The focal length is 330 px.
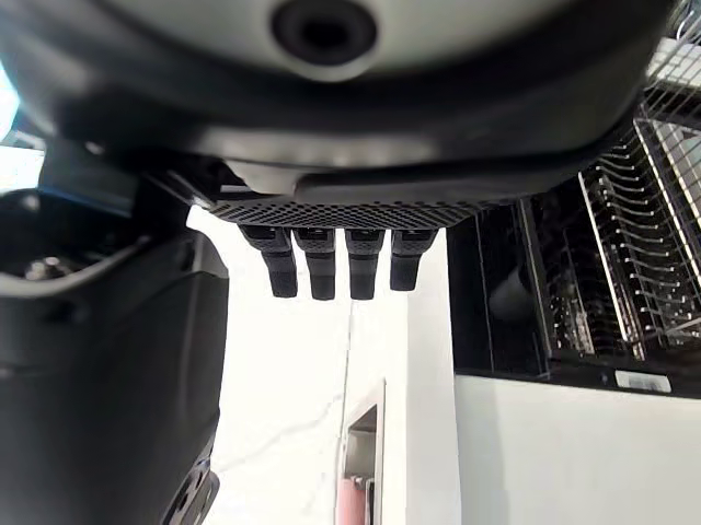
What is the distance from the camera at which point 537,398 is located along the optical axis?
0.262m

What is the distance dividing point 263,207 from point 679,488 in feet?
1.304

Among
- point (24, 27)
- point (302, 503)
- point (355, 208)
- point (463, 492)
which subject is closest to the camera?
point (24, 27)

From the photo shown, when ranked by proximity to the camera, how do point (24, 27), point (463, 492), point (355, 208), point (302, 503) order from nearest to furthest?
point (24, 27) < point (355, 208) < point (463, 492) < point (302, 503)

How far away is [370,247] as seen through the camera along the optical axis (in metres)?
0.137

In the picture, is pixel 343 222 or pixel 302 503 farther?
pixel 302 503

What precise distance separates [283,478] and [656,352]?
0.654m

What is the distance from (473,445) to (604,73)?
0.794ft

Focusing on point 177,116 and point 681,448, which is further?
point 681,448

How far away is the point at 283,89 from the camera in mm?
44

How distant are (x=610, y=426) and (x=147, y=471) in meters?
0.353

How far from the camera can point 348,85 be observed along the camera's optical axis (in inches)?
1.74

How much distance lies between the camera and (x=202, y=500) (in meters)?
0.086

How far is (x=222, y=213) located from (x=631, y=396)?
378 mm

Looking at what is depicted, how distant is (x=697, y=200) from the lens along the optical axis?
1.337ft

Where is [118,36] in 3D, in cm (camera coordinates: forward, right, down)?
(3.7, -2.6, -2.7)

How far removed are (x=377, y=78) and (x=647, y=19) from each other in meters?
0.033

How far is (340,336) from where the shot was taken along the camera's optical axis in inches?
32.45

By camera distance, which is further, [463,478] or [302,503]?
[302,503]

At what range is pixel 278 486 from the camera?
0.667 metres

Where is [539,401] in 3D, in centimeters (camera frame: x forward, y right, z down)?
(26.1, 14.9, 10.0)

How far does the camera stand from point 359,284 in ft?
0.539

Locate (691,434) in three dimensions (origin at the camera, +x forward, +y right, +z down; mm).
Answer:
(286, 301, 141)
